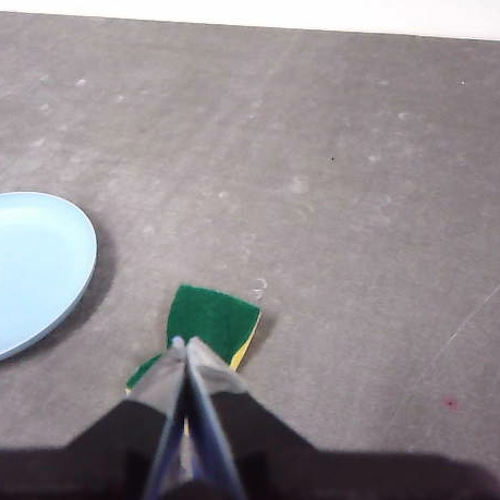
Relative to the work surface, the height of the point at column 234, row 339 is 2.7 cm.
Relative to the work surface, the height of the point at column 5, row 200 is 2.2 cm.
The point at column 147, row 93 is 0.0 cm above the work surface.
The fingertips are 21.6 cm off the work surface.
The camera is 33.3 cm above the work surface.
